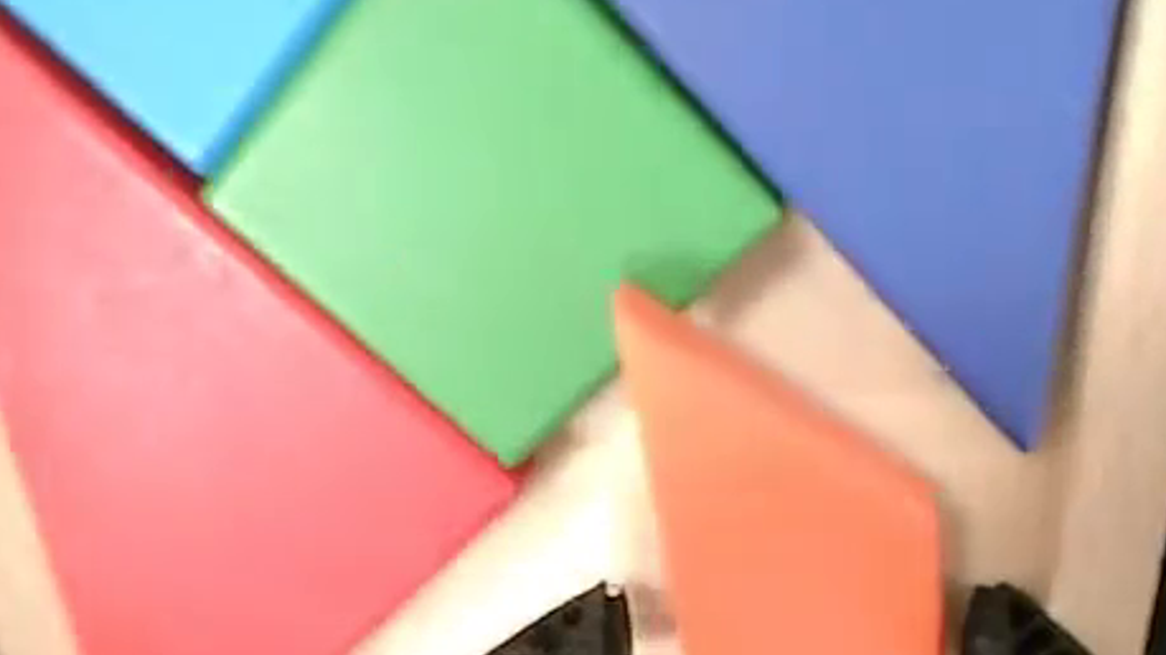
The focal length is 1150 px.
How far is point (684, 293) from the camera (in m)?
0.103
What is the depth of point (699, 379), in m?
0.107
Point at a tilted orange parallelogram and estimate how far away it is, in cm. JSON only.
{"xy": [793, 608], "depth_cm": 12.1}
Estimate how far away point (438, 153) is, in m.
0.099
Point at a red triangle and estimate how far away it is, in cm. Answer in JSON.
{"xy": [212, 417], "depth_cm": 11.2}
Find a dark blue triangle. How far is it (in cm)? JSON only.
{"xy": [920, 62], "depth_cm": 9.4}
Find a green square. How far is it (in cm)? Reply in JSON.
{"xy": [476, 199], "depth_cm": 10.0}
